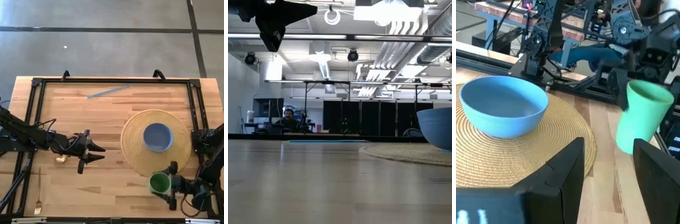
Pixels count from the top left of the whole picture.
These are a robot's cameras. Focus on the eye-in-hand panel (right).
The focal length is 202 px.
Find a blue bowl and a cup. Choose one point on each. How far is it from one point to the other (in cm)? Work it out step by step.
Blue bowl: pixel (504, 108), depth ≈ 42.0 cm
Cup: pixel (643, 118), depth ≈ 32.6 cm
Offset across the image ≈ 26.6 cm
Depth offset = 42.0 − 32.6 = 9.4 cm
Total distance = √(offset across the image² + depth offset²) = √(26.6² + 9.4²) = 28.2 cm
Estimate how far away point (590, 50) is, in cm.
186.6
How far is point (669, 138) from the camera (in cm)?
67.8
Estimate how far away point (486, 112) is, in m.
0.386
